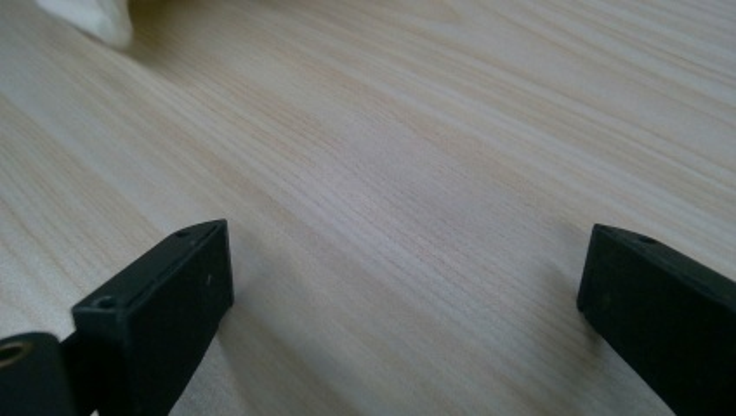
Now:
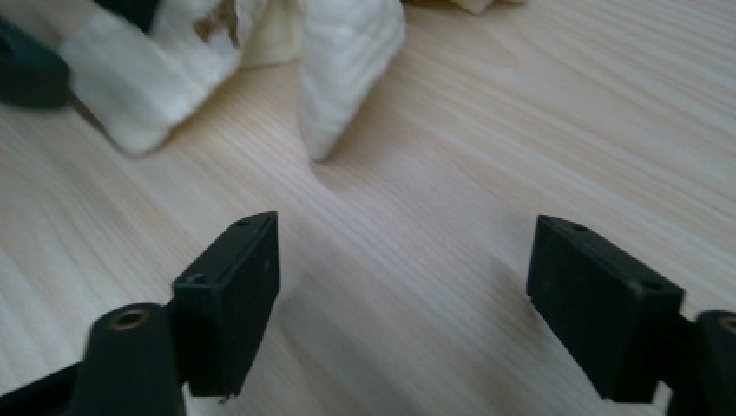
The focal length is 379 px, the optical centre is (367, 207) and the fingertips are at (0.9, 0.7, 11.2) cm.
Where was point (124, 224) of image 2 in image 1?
[42, 182]
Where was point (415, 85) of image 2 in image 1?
[348, 38]
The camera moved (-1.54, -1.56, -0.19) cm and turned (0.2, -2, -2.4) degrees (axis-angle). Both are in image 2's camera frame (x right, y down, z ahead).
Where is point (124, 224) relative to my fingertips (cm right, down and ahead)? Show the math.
Same point in image 1: (42, 182)
Lens distortion: small
Corrected for the turn = (42, 182) rotated by (-0.2, 2, 2.4) degrees = (66, 171)
Parallax in x = 66 - 124 = -58 px
Pixels from centre = 66 - 367 = -301 px
Depth = (focal length * move right - pixels from centre * move ahead) / parallax = (379 * (-1.54) - (-301) * (-0.19)) / (-58) = (-583.66 - 57.19) / (-58) = -640.85 / (-58) = 11.0 cm
Right of the camera = (x - centre x) * depth / focal length = (124 - 367) * 11.0 / 379 = -7.1 cm
Down from the camera = (y - centre y) * depth / focal length = (224 - 207) * 11.0 / 379 = 0.5 cm
From the fingertips = (right, down, depth) - fingertips = (-7.1, 0.5, 11.0) - (0.9, 0.7, 11.2) = (-8.0, -0.2, -0.2) cm
Between the fingers? no
